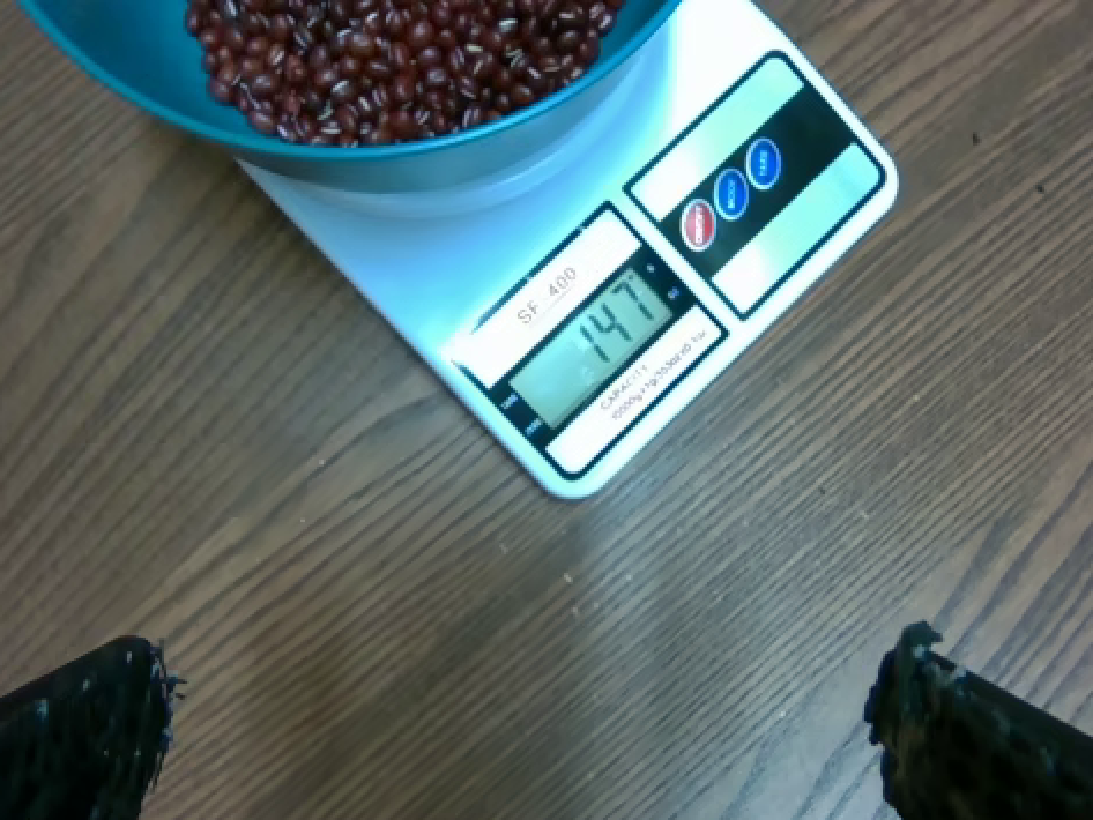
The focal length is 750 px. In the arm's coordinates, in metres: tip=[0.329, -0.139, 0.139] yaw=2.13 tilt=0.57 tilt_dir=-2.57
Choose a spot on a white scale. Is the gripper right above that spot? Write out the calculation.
White scale: at (578, 280)
Spot straight below the gripper: (531, 575)
Gap right in the picture: about 0.014 m
Gap up in the picture: about 0.089 m
Picture right, in the arm's axes = (cos(yaw), sin(yaw)) = (cos(2.13), sin(2.13)) = (-0.531, 0.848)
Picture up, in the arm's axes = (-sin(yaw), cos(yaw)) = (-0.848, -0.531)
Move = gap right * picture right + gap up * picture up = 0.014 * (-0.531, 0.848) + 0.089 * (-0.848, -0.531) = (-0.083, -0.035) m
New position = tip + move = (0.329, -0.139) + (-0.083, -0.035) = (0.246, -0.174) m
Length of the move = sqrt((-0.083)^2 + (-0.035)^2) = 0.090 m
Lined up (within 0.02 m)? 0.090 >= 0.02, so no
